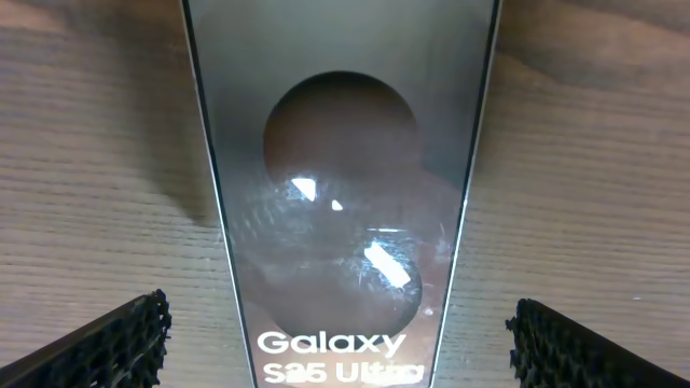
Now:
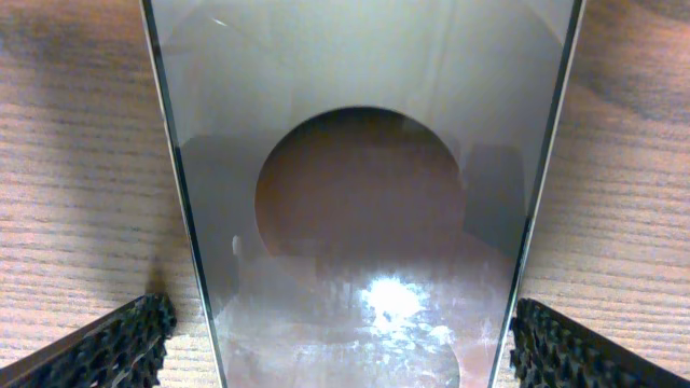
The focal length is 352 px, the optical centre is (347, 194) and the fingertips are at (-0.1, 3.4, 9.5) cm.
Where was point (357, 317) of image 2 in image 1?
[342, 238]
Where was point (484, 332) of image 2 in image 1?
[439, 250]
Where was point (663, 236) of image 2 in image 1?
[579, 177]
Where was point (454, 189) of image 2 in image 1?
[413, 136]
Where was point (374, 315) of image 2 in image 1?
[355, 237]
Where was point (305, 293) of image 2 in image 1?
[301, 220]
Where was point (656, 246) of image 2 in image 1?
[574, 185]
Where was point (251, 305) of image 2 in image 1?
[260, 228]
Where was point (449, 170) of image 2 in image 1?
[408, 121]
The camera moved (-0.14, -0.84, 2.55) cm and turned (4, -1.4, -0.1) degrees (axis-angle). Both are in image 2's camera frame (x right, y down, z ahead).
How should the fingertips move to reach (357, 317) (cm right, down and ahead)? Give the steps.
Same point in image 1: (342, 238)
Lens distortion: small
Corrected for the turn = (342, 238) rotated by (-4, 1.4, 0.1) degrees = (350, 263)
Disparity in y = 263 - 317 = -54 px
Pixels from centre = 263 - 194 = 69 px
Depth = (focal length × move down - pixels from centre × move ahead) / disparity = (352 × (-0.84) - 69 × 2.55) / (-54) = (-295.68 - 175.95) / (-54) = -471.63 / (-54) = 8.7 cm
Right of the camera = (x - centre x) × depth / focal length = (357 - 347) × 8.7 / 352 = 0.2 cm
Down from the camera = (y - centre y) × depth / focal length = (317 - 194) × 8.7 / 352 = 3.0 cm
From the fingertips = (right, down, depth) - fingertips = (0.2, 3.0, 8.7) - (-0.1, 3.4, 9.5) = (0.3, -0.4, -0.8) cm
Between the fingers? yes
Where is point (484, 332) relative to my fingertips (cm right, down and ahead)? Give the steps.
Same point in image 1: (439, 250)
Lens distortion: small
Corrected for the turn = (439, 250) rotated by (-4, 1.4, 0.1) degrees = (449, 276)
Disparity in y = 276 - 332 = -56 px
Pixels from centre = 276 - 194 = 82 px
Depth = (focal length × move down - pixels from centre × move ahead) / disparity = (352 × (-0.84) - 82 × 2.55) / (-56) = (-295.68 - 209.1) / (-56) = -504.78 / (-56) = 9.0 cm
Right of the camera = (x - centre x) × depth / focal length = (484 - 347) × 9.0 / 352 = 3.5 cm
Down from the camera = (y - centre y) × depth / focal length = (332 - 194) × 9.0 / 352 = 3.5 cm
From the fingertips = (right, down, depth) - fingertips = (3.5, 3.5, 9.0) - (-0.1, 3.4, 9.5) = (3.6, 0.1, -0.5) cm
Between the fingers? maybe
